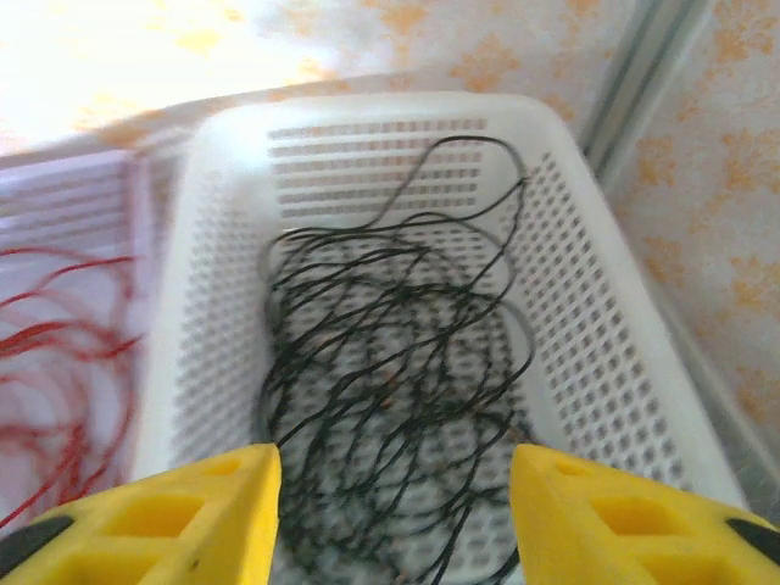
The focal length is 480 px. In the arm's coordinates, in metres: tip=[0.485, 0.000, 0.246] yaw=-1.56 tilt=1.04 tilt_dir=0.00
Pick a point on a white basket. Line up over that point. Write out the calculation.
White basket: pixel (596, 354)
Spot straight below the gripper: (391, 556)
Error right in the picture: about 0.126 m
Error up in the picture: about 0.106 m
Picture right, in the arm's axes = (cos(yaw), sin(yaw)) = (cos(-1.56), sin(-1.56)) = (0.011, -1.000)
Picture up, in the arm's axes = (-sin(yaw), cos(yaw)) = (1.000, 0.011)
Move = error right * picture right + error up * picture up = 0.126 * (0.011, -1.000) + 0.106 * (1.000, 0.011) = (0.107, -0.125) m
Target = tip + move = (0.485, 0.000) + (0.107, -0.125) = (0.592, -0.125) m
Distance to move = sqrt(0.107^2 + (-0.125)^2) = 0.165 m
Lined up before moving (within 0.02 m)? 0.165 >= 0.02, so no
